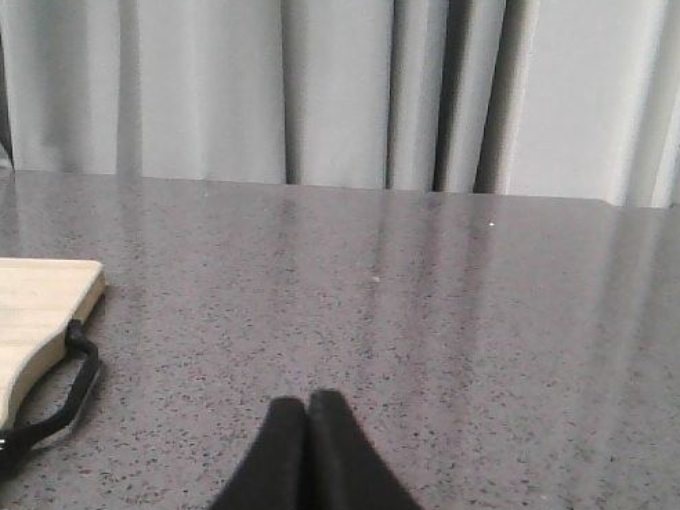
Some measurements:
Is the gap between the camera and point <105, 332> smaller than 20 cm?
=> no
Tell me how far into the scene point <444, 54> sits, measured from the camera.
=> 72.6 cm
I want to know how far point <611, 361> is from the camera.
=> 38.6 cm
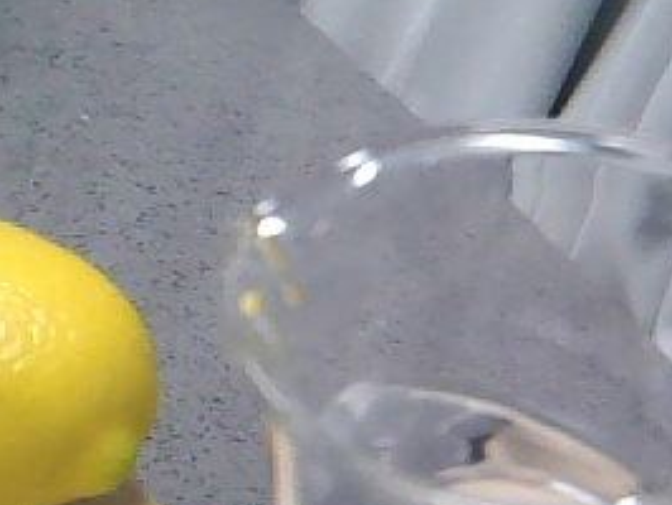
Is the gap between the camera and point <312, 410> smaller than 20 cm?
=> yes
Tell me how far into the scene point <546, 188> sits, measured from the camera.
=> 11.6 cm
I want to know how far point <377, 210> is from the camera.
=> 11.3 cm
